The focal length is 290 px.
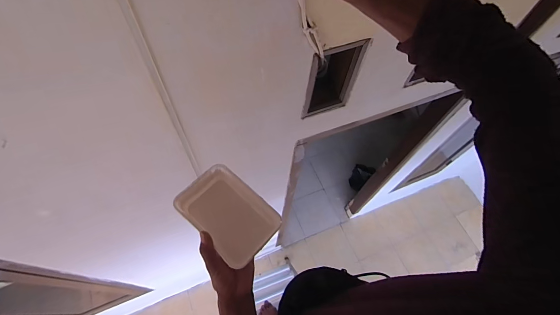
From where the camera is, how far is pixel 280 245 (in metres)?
2.826

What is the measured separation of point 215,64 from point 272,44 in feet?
0.409

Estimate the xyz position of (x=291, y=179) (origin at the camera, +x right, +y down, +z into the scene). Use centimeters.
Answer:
(5.2, 9.7, 130.8)

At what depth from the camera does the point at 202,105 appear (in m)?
0.675

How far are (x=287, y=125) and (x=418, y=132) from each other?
1.370 metres

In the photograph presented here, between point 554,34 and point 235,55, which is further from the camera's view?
point 554,34

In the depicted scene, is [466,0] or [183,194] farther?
[183,194]

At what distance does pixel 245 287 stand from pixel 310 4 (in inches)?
22.33

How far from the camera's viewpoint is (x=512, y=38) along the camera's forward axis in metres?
0.284

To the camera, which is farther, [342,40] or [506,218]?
[342,40]

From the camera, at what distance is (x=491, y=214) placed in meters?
0.298

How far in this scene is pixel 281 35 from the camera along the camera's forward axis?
1.876 ft

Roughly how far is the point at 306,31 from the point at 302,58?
0.081 meters

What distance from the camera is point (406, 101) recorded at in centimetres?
98.5

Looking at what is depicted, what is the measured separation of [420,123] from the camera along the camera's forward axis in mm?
1861

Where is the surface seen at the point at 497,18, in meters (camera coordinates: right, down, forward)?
(0.216, -0.138, 0.287)

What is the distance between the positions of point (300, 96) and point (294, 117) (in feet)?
0.293

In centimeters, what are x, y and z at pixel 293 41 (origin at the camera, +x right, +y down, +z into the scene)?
(2.9, -23.8, 59.8)

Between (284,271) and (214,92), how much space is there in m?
2.103

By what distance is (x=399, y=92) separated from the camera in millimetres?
984

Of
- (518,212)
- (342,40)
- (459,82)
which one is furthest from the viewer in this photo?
(342,40)

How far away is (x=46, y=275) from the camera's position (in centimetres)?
113.4

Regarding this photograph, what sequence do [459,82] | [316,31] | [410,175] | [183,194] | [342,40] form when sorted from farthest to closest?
[410,175], [342,40], [316,31], [183,194], [459,82]
